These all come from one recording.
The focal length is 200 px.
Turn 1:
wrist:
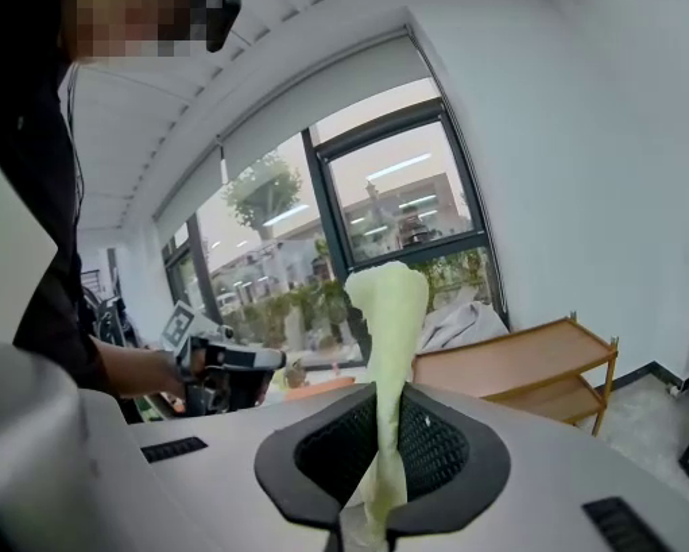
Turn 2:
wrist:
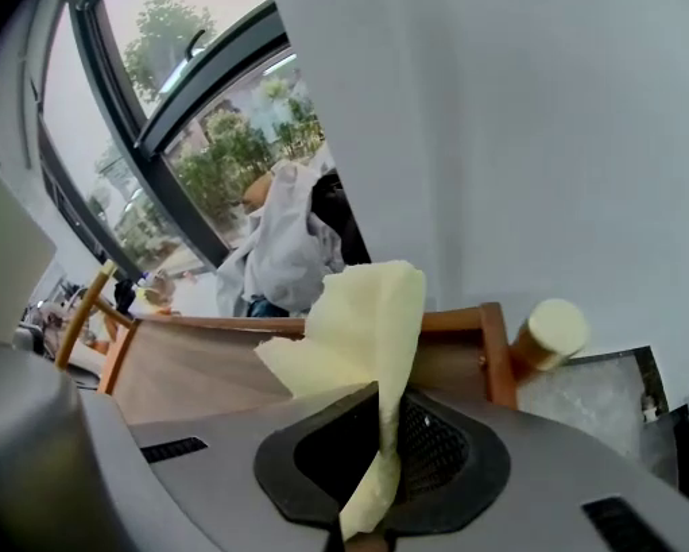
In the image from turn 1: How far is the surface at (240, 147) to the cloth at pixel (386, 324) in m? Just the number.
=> 2.03
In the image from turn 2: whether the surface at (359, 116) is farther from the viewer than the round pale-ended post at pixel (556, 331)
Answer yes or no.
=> yes
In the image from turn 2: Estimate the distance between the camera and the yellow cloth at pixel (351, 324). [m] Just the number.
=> 0.12
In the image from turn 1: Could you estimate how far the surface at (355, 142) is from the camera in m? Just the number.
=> 1.19
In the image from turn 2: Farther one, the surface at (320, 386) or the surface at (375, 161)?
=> surface at (375, 161)
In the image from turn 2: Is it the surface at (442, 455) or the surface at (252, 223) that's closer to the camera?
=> surface at (442, 455)
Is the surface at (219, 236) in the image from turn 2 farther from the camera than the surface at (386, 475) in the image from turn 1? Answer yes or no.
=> yes
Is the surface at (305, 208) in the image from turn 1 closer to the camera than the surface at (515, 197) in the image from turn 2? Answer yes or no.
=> no
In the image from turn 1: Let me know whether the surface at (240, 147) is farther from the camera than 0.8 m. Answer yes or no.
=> yes
